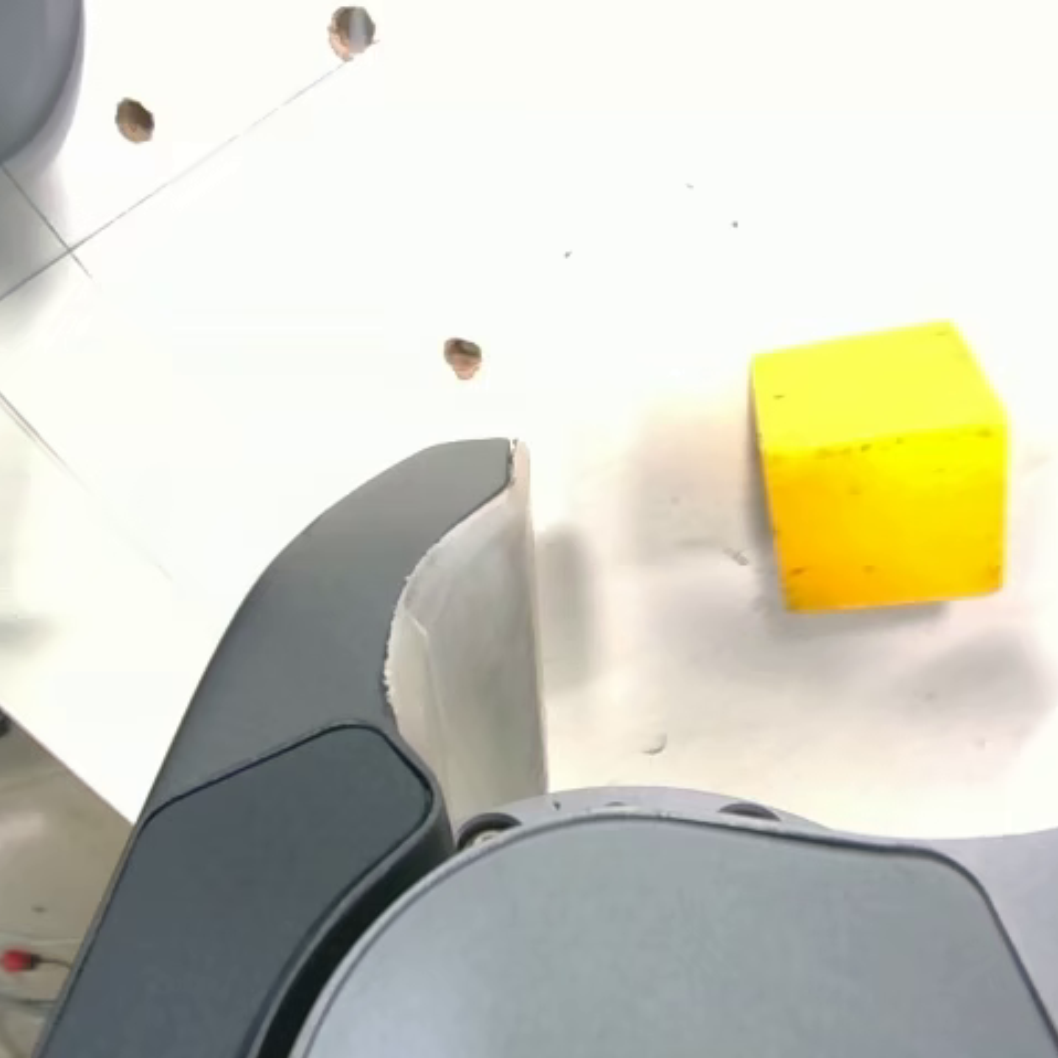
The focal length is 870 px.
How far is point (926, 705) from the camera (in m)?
0.240
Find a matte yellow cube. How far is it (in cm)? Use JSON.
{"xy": [884, 471], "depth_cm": 15.6}
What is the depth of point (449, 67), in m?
0.163
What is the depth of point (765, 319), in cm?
18.3
